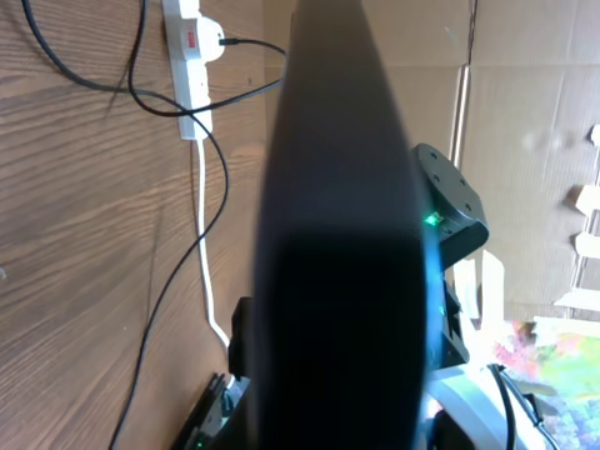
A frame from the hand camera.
### Please compute the straight-line distance between the socket at (188, 56) and the point at (523, 110). Tell me briefly.
roughly 27.7 in

### Along the viewing direction, how far away is the socket at (188, 56)? Tell me briefly.
Depth: 19.6 in.

### Tell me the distance between the camera and the point at (119, 259). Tell me briefly.
It's roughly 16.9 in from the lens.

### Which one is deeper in the image, the point at (535, 283) or the point at (43, 378)? Tell me briefly.
The point at (535, 283) sits farther back.

### How far is the point at (159, 251) to the point at (199, 79)? Tell me briefly.
Close to 9.2 in.

### How far is the point at (63, 429) from the point at (535, 283)? Tell me briefly.
Close to 38.7 in.

